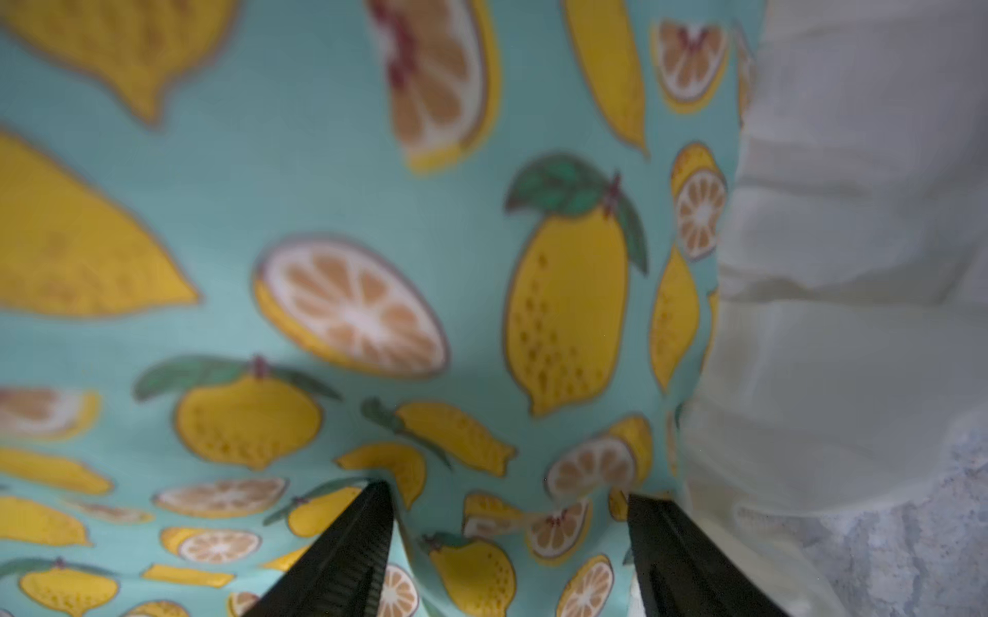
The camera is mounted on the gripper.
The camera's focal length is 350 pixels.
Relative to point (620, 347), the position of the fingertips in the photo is lower.
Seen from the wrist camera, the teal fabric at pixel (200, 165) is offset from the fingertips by 1.6 inches to the left.
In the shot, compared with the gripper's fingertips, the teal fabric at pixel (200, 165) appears higher.
